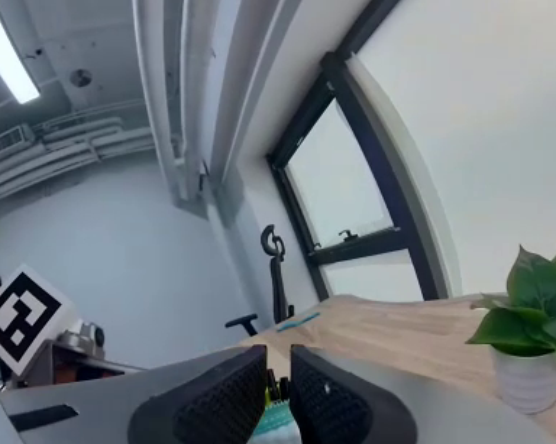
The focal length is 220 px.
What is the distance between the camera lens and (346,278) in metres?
1.335

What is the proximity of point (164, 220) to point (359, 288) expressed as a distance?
2013mm

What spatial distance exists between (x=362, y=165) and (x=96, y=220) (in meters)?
2.564

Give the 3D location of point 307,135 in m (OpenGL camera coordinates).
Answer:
(0.181, 0.534, -1.301)

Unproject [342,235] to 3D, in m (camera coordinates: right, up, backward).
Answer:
(0.391, -0.076, -1.295)

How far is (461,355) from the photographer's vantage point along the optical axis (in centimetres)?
25.8

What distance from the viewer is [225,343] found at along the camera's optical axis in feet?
6.586

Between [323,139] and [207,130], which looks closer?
[323,139]

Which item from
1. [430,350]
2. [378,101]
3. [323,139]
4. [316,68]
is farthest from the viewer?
[323,139]

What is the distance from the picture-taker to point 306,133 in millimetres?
1302

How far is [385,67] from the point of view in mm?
757

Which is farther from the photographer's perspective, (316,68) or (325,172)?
(325,172)

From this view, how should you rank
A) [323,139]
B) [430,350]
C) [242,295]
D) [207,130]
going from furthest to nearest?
[242,295], [207,130], [323,139], [430,350]

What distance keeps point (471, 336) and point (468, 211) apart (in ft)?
1.775

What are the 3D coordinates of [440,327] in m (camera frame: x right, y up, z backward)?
(0.342, -0.214, -0.364)

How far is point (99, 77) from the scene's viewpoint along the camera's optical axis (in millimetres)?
1633

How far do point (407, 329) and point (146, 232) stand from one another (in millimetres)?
2386

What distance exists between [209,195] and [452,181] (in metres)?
1.974

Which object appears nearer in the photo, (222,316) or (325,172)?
(325,172)

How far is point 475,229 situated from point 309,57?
98.7cm

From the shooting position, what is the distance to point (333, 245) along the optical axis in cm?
142.4

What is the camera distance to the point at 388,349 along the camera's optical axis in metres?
0.381

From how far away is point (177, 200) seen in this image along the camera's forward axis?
2.293 m
